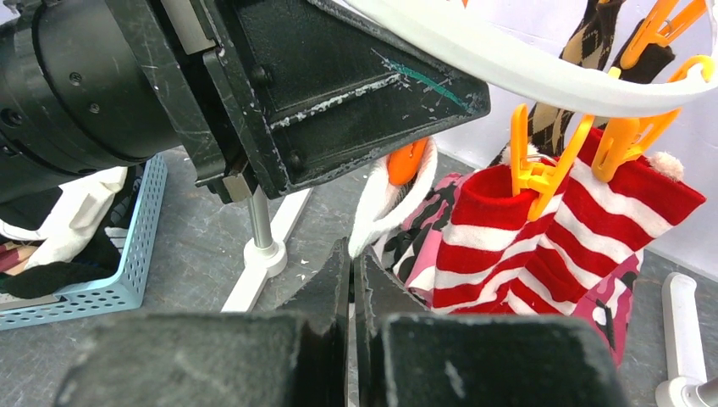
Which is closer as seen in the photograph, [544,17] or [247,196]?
[247,196]

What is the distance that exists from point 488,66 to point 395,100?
0.101ft

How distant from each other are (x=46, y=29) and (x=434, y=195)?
53.3 cm

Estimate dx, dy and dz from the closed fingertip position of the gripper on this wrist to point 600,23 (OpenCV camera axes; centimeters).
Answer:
(20.7, -16.9, 15.6)

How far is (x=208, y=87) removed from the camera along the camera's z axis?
11.2 cm

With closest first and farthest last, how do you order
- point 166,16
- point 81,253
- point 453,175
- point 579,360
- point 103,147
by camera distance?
point 579,360
point 166,16
point 103,147
point 81,253
point 453,175

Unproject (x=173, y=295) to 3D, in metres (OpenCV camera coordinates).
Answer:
(-0.241, 0.119, 0.479)

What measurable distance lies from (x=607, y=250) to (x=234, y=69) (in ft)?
0.83

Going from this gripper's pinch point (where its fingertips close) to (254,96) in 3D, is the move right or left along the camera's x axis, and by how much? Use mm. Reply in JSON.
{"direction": "left", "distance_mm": 30}

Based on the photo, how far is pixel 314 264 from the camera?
0.52m

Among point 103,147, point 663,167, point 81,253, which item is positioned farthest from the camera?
point 81,253

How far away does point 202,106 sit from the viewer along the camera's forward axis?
0.356ft

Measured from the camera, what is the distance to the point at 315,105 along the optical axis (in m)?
0.12

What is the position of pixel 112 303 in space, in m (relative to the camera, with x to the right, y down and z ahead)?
(-0.298, 0.121, 0.442)

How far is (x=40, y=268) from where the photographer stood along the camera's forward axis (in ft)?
1.22

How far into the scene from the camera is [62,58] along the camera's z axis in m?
0.11

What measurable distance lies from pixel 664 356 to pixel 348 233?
1.442ft

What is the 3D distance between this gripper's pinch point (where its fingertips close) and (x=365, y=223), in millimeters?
21

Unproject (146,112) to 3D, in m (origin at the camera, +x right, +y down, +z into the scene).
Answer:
(-0.069, -0.030, 0.119)

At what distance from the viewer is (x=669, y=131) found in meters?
0.49

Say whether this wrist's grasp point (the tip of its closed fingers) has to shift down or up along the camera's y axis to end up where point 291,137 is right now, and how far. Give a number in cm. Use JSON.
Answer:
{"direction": "up", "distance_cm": 4.0}

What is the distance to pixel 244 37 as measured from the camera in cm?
10.9

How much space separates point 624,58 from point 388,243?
1.171 ft

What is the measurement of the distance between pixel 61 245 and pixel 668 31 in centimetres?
61.1

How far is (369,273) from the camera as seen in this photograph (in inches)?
4.08

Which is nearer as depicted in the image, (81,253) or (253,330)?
(253,330)

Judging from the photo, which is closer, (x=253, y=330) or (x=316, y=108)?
(x=253, y=330)
